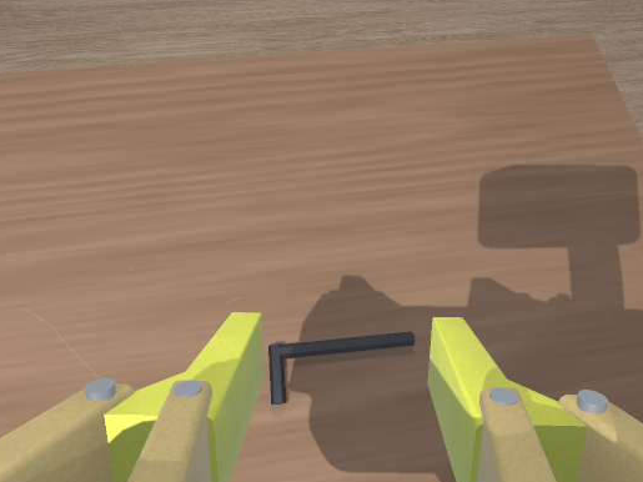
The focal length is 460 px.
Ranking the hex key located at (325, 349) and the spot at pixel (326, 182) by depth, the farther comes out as the spot at pixel (326, 182).
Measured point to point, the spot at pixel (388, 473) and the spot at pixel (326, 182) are 5.4 in apart.
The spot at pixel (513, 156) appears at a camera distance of 9.5 in.
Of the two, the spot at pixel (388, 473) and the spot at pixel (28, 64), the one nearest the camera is the spot at pixel (388, 473).
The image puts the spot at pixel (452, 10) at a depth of 60.6 in.
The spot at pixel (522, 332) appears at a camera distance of 8.0 in.
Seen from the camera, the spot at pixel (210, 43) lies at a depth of 57.5 in.
